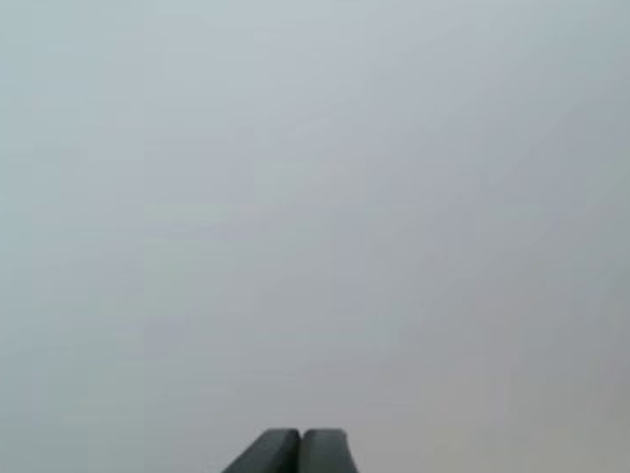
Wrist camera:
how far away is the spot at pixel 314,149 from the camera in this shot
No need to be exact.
50 centimeters
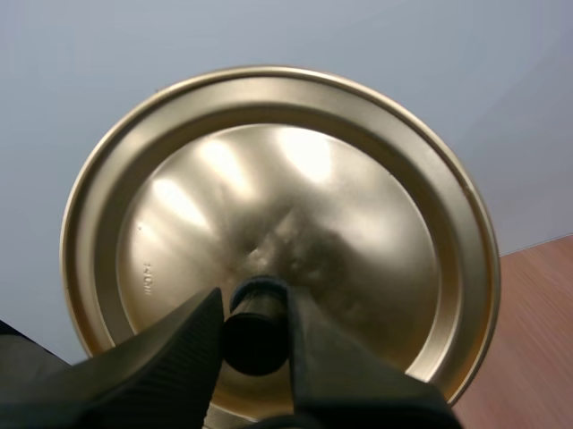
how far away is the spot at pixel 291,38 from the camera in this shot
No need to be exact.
33 centimeters
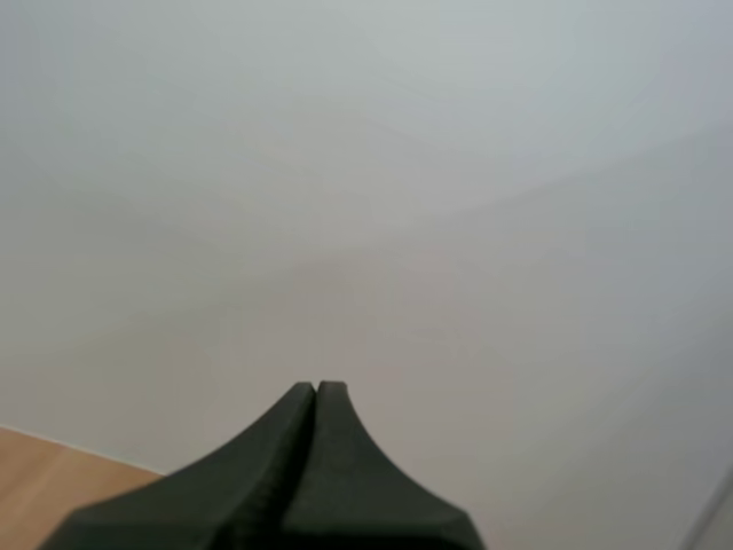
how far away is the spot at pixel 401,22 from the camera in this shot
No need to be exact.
33 centimeters
